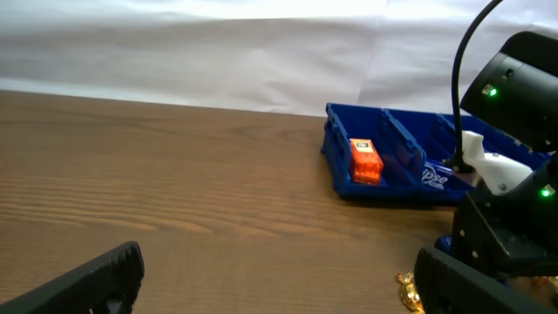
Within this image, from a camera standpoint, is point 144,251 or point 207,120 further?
point 207,120

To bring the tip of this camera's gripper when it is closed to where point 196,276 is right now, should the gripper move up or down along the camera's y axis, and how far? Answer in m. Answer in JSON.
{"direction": "down", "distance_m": 0.080}

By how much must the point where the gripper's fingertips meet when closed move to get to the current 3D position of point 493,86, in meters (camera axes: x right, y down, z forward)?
(0.158, -0.087, 0.104)

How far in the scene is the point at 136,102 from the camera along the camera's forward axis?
0.604 m

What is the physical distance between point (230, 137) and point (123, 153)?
0.176 m

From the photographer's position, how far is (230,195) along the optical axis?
1.240ft

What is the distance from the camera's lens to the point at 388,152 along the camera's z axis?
0.438 metres

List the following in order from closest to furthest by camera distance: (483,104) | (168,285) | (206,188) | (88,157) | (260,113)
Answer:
1. (483,104)
2. (168,285)
3. (206,188)
4. (88,157)
5. (260,113)

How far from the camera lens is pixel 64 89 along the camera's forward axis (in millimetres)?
599

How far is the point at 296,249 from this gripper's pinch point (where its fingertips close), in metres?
0.228

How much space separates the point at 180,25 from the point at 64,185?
13.60 inches

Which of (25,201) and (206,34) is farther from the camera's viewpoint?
(206,34)

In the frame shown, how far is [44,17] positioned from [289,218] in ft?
1.935

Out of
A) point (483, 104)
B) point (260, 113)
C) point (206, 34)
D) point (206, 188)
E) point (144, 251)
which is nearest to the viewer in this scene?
point (483, 104)

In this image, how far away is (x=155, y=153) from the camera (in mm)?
447

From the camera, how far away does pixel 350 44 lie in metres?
0.547

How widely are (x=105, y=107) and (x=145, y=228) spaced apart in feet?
1.200

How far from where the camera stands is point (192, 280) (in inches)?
10.59

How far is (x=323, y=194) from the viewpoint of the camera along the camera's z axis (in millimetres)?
401

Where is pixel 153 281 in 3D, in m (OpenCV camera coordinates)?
(-0.112, 0.116, 0.264)

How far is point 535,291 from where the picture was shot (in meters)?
0.295

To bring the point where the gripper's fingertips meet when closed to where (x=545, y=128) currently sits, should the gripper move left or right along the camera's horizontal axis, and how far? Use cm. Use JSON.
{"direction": "right", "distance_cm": 18.0}

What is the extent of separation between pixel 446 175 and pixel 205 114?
0.448m

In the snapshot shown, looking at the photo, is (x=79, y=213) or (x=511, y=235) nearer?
(x=511, y=235)

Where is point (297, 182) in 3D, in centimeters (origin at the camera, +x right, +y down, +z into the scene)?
(3.7, 3.7, 41.8)

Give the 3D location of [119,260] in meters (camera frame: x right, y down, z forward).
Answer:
(-0.048, 0.032, 0.087)

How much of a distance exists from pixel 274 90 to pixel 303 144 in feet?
0.500
